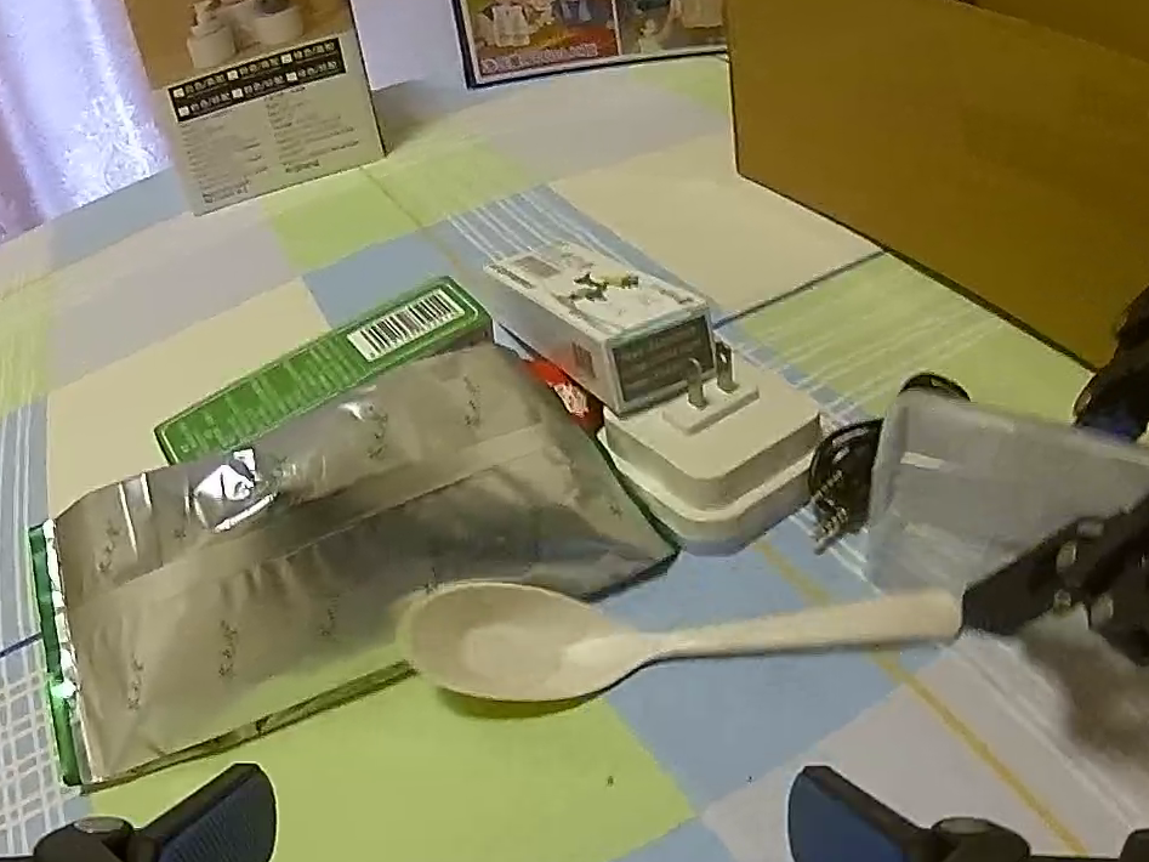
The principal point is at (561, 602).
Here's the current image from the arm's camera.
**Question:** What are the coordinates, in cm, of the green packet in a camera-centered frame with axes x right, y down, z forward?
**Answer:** [-5.8, -6.5, 28.2]

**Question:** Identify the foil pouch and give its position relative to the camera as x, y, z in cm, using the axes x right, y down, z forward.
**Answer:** [-5.5, 0.4, 23.8]

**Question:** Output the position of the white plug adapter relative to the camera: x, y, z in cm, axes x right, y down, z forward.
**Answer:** [5.5, -3.1, 26.5]

